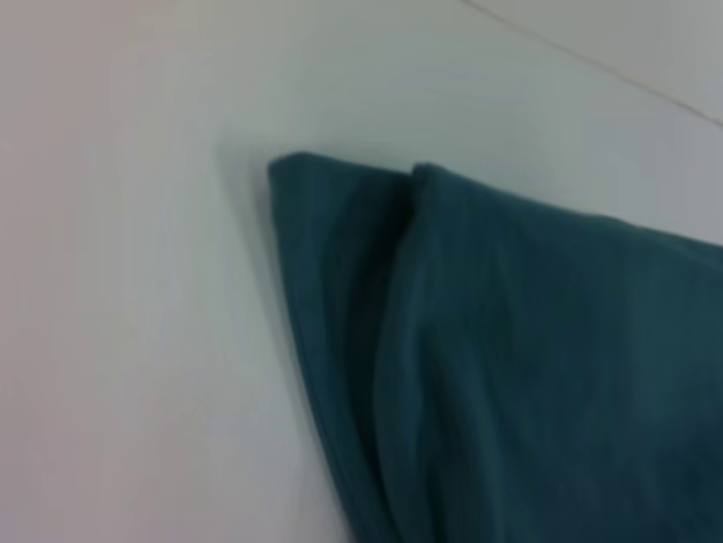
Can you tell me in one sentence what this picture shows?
A blurry close-up of a dark teal piece of folded fabric lying on a plain, pale surface.
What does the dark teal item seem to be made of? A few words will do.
Soft woven fabric
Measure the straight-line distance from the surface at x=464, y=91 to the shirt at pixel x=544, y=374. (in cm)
~12.3 centimetres
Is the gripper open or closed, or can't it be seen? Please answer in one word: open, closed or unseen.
Unseen
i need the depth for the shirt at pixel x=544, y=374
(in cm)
~24.4 centimetres
